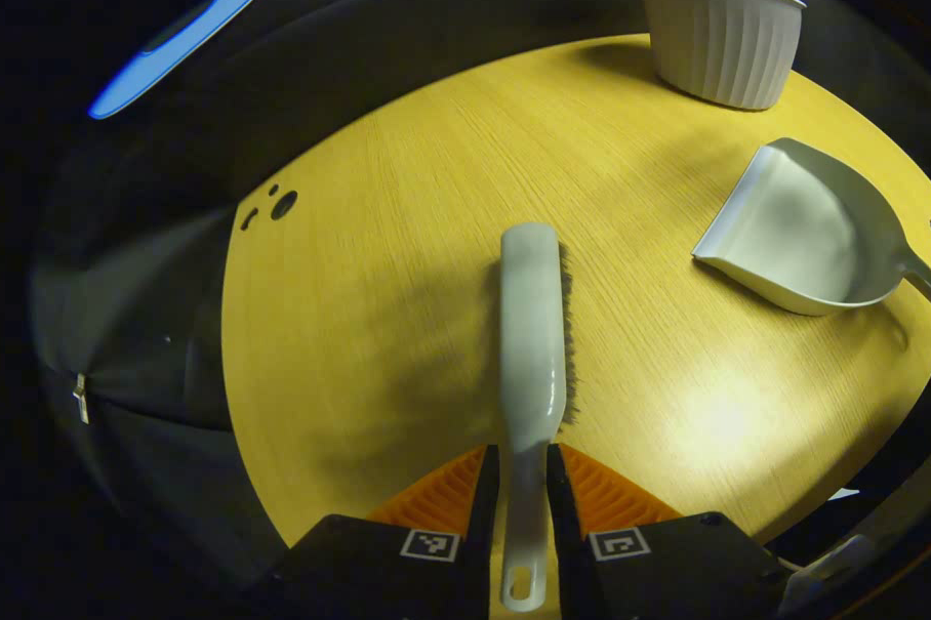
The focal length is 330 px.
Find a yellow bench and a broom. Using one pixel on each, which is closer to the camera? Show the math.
Yellow bench: at (370, 337), depth: about 26.1 cm
Broom: at (530, 327), depth: about 18.0 cm
Compare the depths: 18.0 < 26.1
Closer: broom
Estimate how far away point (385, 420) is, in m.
0.23
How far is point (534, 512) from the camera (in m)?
0.13
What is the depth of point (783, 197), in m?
0.21
